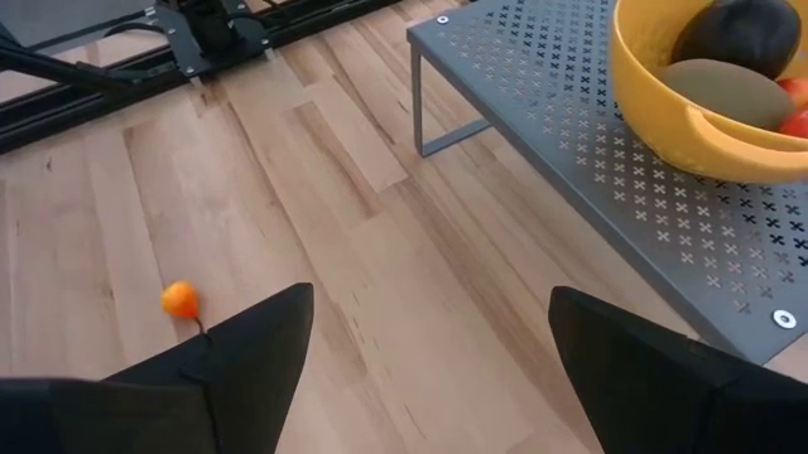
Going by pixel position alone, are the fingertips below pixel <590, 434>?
No.
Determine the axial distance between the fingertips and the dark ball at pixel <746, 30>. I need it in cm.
About 14.7 cm.
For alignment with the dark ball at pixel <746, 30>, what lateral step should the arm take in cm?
17.6 cm to the right, more or less.
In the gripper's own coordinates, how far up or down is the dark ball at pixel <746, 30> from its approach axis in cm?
That's 8.0 cm up, gripper frame.
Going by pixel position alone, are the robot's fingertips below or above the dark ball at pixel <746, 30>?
In the image, the robot's fingertips are below the dark ball at pixel <746, 30>.
